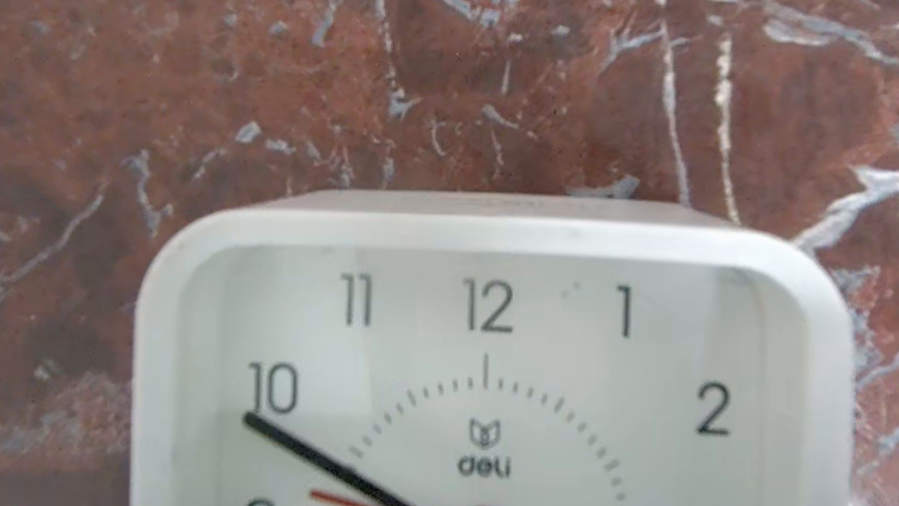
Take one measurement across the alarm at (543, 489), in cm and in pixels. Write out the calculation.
Physical size ≈ 7.9 cm
Endpoints: (131, 481), (846, 496)
Size in the image = sqrt((846 - 131)^2 + (496 - 481)^2) = 715 px
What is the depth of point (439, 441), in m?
0.087
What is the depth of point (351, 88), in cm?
11.9
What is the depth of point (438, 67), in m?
0.120
